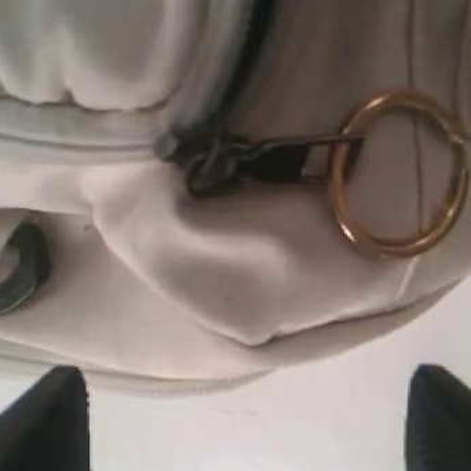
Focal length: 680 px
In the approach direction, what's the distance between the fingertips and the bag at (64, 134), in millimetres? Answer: 18mm
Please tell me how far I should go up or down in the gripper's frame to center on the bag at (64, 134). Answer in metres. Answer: 0.05m up
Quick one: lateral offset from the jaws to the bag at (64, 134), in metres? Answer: 0.03m left
